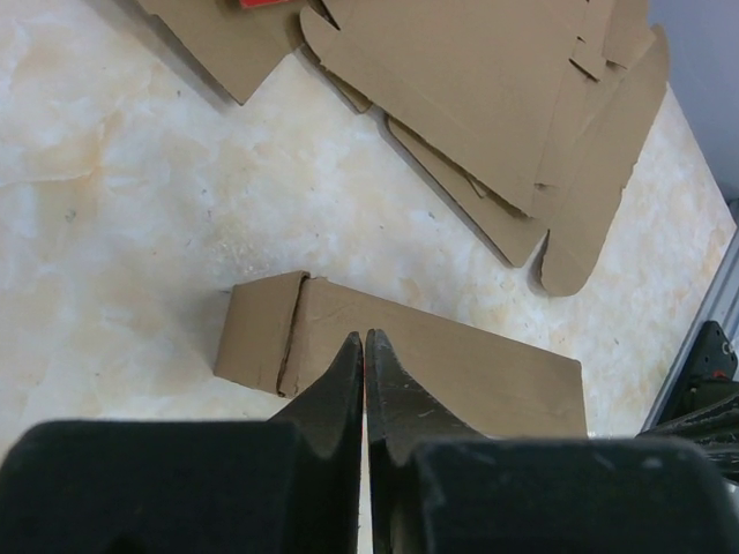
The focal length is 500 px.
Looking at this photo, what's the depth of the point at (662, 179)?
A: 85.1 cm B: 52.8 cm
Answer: B
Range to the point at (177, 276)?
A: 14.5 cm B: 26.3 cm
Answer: B
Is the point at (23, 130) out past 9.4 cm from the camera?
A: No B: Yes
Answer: B
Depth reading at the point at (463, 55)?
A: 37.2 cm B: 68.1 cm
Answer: A
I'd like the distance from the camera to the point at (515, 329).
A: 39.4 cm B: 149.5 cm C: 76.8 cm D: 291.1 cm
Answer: A
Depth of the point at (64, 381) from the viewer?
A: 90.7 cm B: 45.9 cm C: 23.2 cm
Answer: C
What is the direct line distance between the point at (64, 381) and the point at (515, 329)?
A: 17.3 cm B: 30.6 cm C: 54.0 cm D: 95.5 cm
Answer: B
